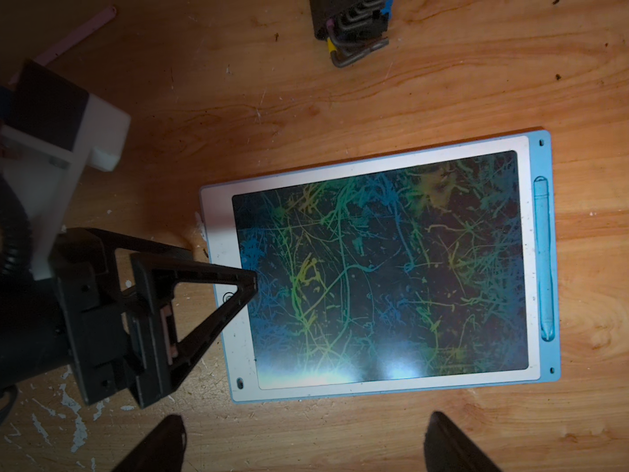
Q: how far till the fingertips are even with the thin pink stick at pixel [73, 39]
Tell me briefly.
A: 250 millimeters forward.
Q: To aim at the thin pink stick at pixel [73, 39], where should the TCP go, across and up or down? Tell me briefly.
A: The move is 208 millimeters left and 134 millimeters up.
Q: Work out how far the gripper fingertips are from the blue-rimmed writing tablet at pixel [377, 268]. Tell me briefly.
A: 175 millimeters away.
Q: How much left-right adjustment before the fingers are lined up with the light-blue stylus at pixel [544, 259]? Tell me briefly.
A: Approximately 188 millimeters right.
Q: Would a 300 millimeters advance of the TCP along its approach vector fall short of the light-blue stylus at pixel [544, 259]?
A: No
